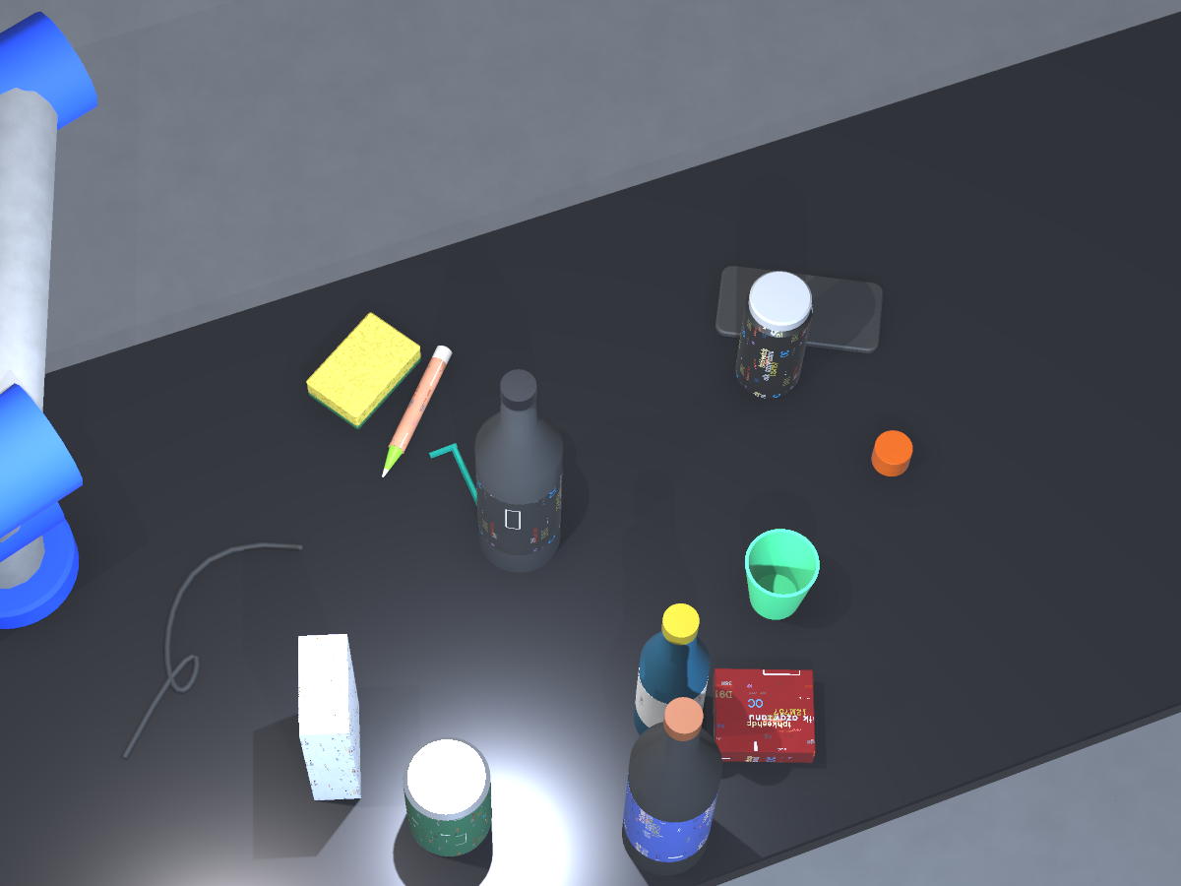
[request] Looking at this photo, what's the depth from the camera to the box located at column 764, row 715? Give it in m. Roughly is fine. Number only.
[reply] 2.3
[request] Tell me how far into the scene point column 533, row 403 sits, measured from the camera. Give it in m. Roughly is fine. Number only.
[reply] 2.1
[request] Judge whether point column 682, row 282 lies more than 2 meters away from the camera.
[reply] yes
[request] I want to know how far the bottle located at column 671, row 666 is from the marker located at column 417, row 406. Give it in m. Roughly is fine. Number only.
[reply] 0.4
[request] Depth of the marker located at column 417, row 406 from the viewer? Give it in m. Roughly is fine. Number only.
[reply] 2.4
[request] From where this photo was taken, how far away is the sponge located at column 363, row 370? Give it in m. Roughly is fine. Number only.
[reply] 2.4
